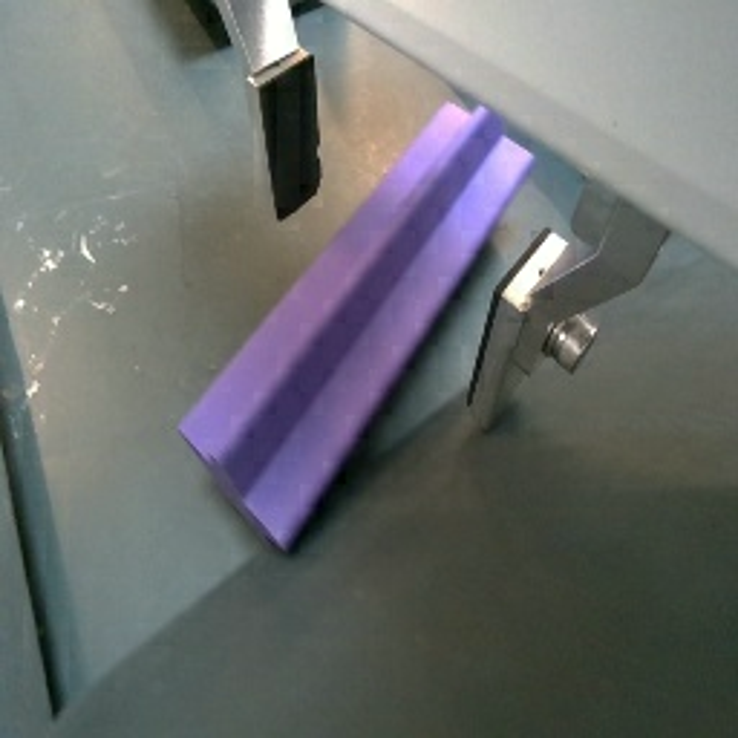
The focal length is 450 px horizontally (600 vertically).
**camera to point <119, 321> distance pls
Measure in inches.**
Close to 7.0 inches.

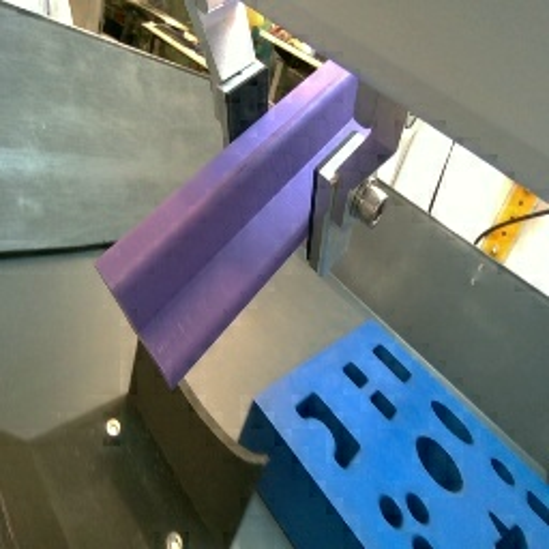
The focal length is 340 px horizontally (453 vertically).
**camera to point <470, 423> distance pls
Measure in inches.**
Close to 13.7 inches.

